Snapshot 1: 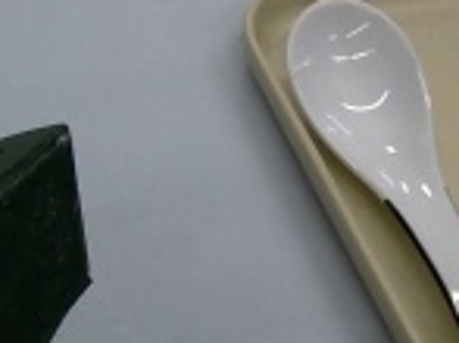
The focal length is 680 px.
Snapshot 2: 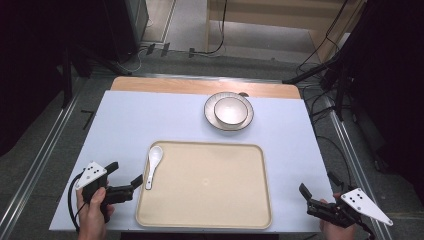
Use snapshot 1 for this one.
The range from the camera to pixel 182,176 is 7 in.
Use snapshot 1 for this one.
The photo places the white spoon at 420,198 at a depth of 7 in.
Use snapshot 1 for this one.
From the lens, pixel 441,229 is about 7 in away.
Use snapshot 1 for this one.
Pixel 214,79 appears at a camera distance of 8 in.
